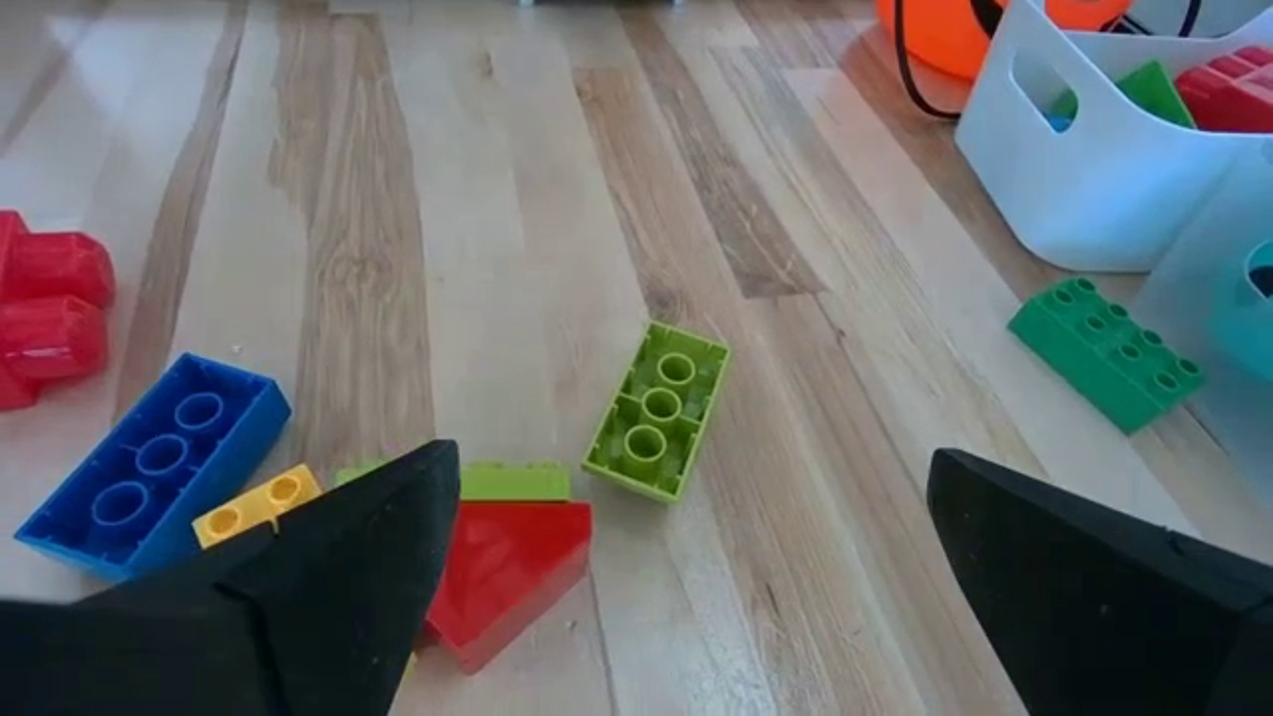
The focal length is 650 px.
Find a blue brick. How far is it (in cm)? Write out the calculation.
Pixel: (148, 448)
Endpoints: (112, 428), (202, 512)
Span in pixels = sqrt((202 - 112)^2 + (512 - 428)^2) = 123 px
True span: about 3.7 cm
Depth = focal length * true span / span in pixels = 650 * 3.7 / 123 = 19.6 cm
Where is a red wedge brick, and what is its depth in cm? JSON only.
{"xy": [506, 567], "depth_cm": 16.7}
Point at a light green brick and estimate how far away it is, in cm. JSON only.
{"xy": [657, 406], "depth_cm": 21.9}
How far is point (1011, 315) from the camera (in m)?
0.29
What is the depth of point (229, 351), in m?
0.23
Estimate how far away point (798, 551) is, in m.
0.21
